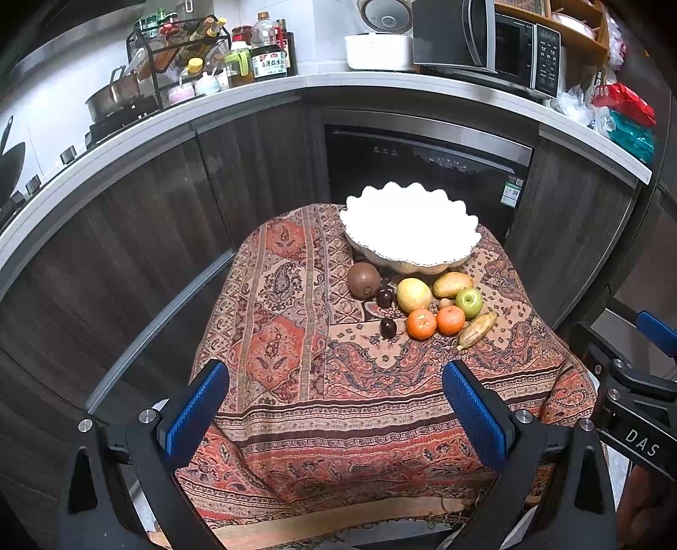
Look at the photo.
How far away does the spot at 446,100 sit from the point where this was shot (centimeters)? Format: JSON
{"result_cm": 46.0}
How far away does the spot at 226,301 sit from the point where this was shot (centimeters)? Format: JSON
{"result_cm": 45.7}
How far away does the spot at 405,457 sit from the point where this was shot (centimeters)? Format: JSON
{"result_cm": 26.5}
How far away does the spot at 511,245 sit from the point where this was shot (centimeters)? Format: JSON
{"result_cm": 62.2}
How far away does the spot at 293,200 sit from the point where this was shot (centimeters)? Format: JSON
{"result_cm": 80.1}
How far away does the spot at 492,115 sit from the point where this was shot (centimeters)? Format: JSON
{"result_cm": 42.3}
